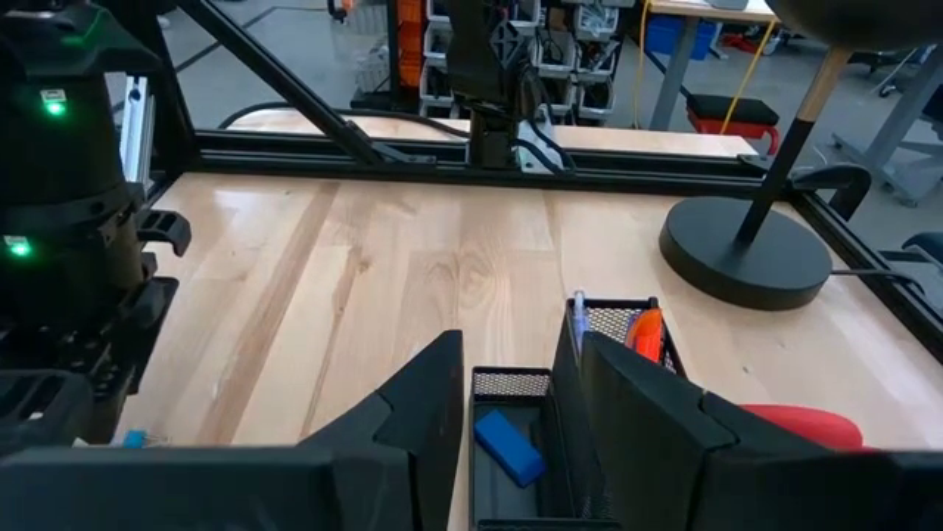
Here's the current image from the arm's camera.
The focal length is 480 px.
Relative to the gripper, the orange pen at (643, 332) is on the right.
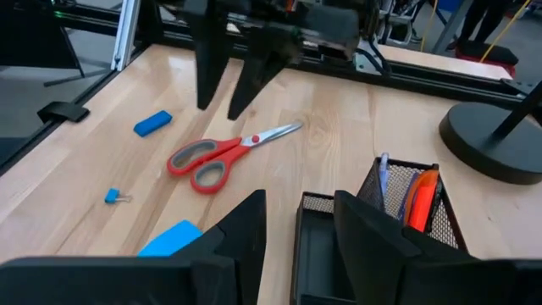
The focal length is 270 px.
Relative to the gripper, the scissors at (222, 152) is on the left.
